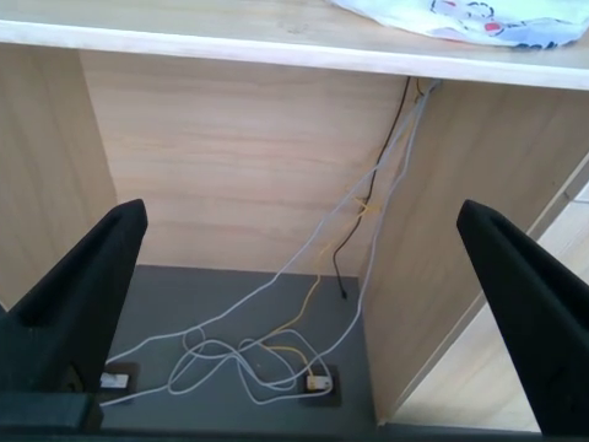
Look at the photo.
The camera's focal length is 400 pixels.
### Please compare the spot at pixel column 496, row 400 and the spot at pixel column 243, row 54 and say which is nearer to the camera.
spot at pixel column 243, row 54

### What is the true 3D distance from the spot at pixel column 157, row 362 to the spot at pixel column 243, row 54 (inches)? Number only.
38.5

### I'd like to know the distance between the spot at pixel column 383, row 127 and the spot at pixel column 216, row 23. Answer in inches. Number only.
26.0

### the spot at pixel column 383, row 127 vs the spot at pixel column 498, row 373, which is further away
spot at pixel column 383, row 127

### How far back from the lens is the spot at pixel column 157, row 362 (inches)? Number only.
44.0

